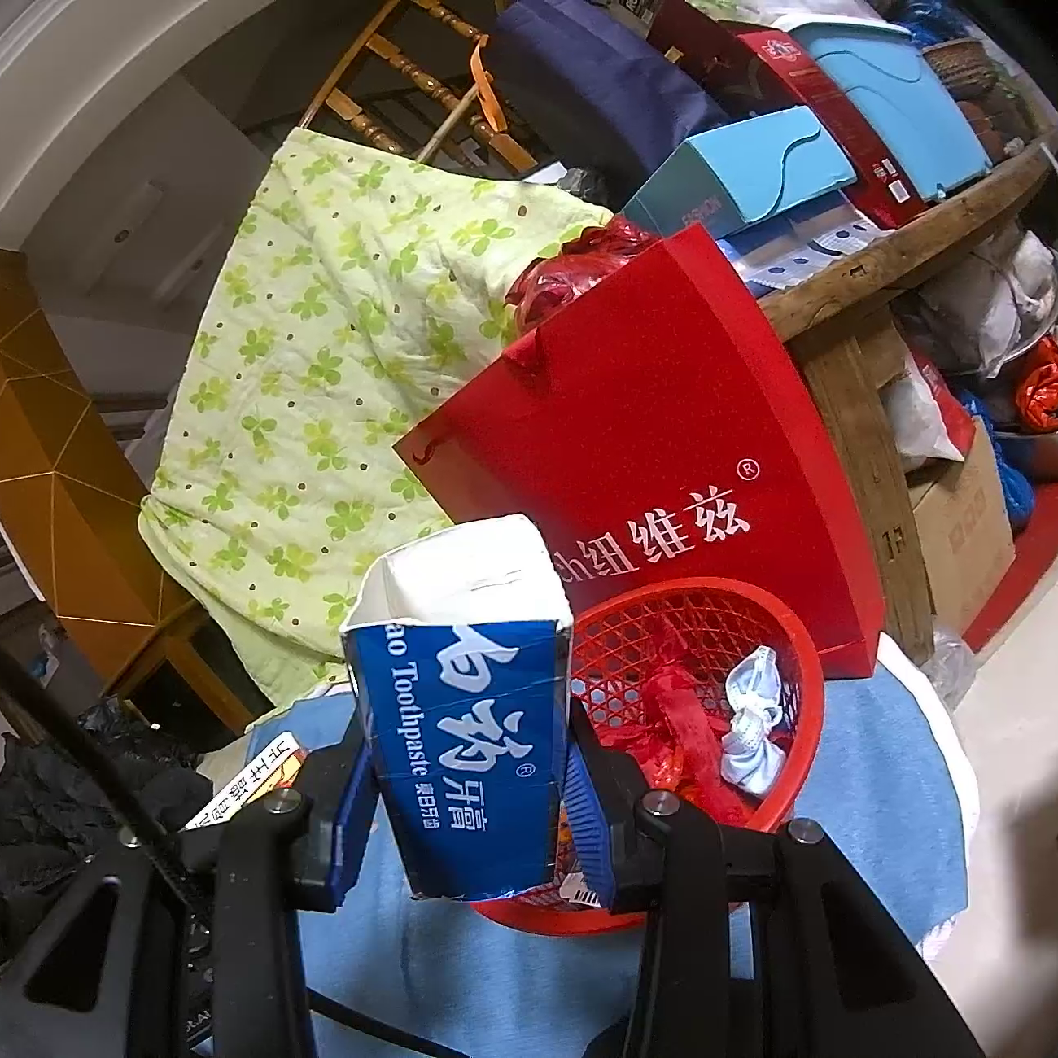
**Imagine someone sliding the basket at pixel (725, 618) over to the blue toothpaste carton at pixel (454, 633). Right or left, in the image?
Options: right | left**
left

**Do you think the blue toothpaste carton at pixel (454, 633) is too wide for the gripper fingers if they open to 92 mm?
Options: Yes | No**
No

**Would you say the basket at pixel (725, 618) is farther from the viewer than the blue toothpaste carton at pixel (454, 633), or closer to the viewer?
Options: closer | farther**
farther

